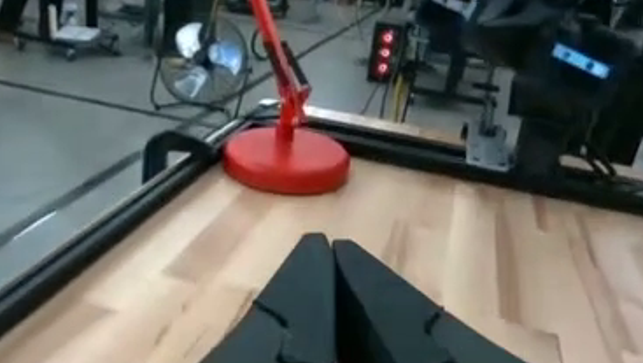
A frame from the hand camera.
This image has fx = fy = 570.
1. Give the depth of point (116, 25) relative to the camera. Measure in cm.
443.4
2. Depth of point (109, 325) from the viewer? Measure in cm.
38.5
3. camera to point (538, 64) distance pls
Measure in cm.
48.6
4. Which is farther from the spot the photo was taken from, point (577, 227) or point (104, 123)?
point (104, 123)
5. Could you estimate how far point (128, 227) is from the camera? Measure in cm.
49.5
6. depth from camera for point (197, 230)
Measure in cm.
51.4
